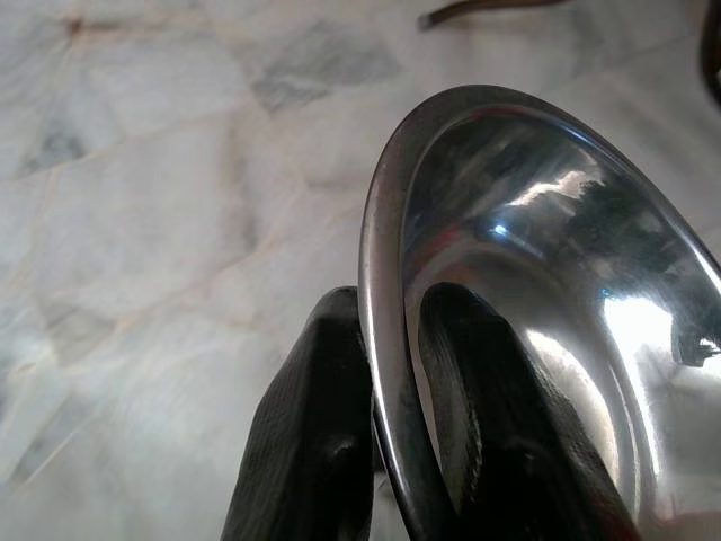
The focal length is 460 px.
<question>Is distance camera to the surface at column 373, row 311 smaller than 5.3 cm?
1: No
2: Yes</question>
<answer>1</answer>
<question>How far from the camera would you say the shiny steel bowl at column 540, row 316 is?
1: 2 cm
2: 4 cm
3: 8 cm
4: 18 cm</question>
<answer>4</answer>
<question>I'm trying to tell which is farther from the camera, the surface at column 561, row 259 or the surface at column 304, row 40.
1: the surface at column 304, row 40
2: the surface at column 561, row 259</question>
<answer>1</answer>
